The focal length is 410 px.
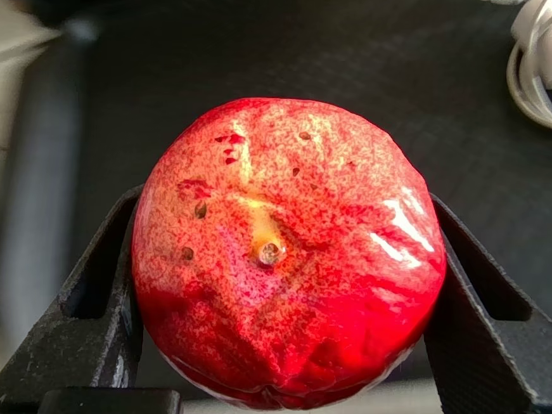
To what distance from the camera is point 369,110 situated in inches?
10.95

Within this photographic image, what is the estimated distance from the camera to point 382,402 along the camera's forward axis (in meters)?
0.203

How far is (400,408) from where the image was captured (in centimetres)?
20.1

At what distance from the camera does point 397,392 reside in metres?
0.204

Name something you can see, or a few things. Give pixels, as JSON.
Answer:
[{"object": "glossy red speckled fruit", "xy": [287, 253]}]

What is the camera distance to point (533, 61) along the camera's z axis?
25.6 centimetres
